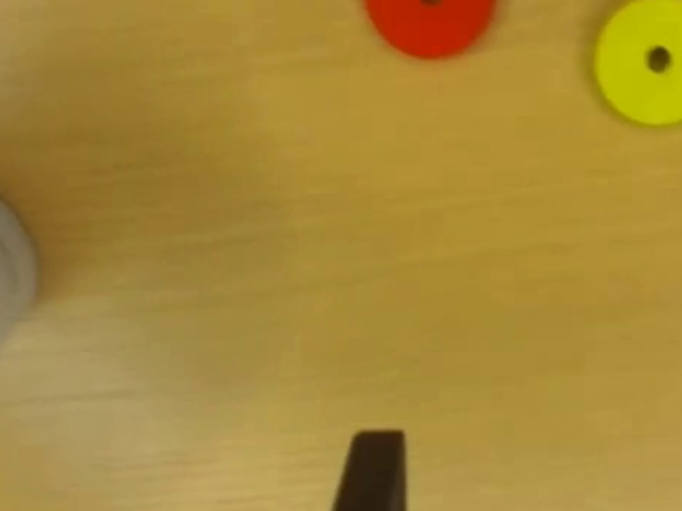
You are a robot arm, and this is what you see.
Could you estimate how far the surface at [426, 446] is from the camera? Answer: 0.365 meters
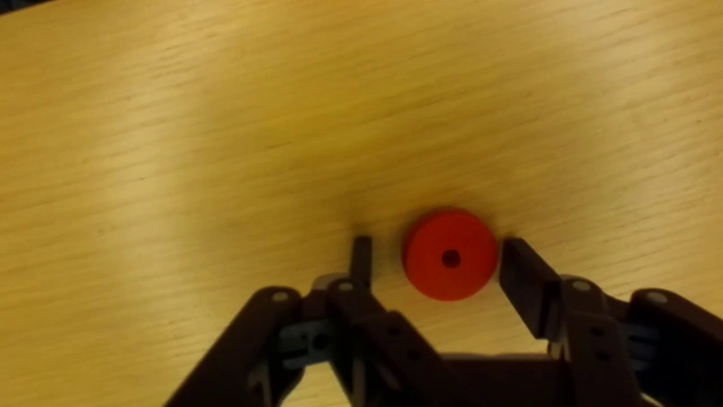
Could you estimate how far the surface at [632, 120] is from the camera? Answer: 0.156 meters
